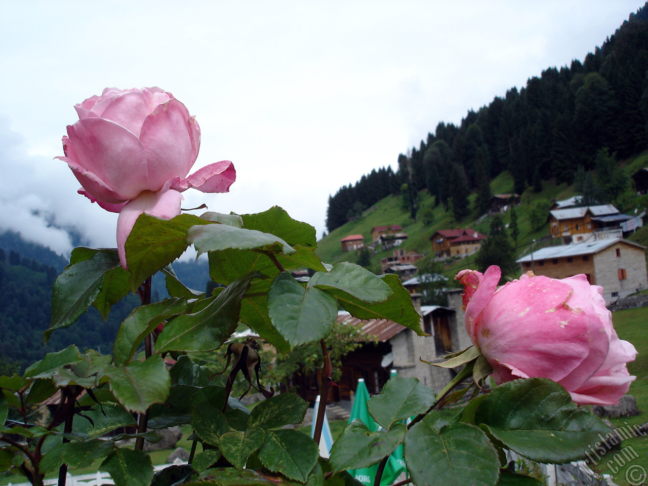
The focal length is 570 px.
Question: Grasp planning: width of the rose bud near (138,156)? Report lengths in centimetres.
Answer: 8.7

Question: Looking at the picture, what's the actual width of the green leaf near (538,420)? Report lengths in centimetres.
Answer: 3.9

Question: What is the Euclidean distance between the rose bud near (138,156) and the green leaf near (538,420)? Report lengths in centimetres.
Answer: 23.8

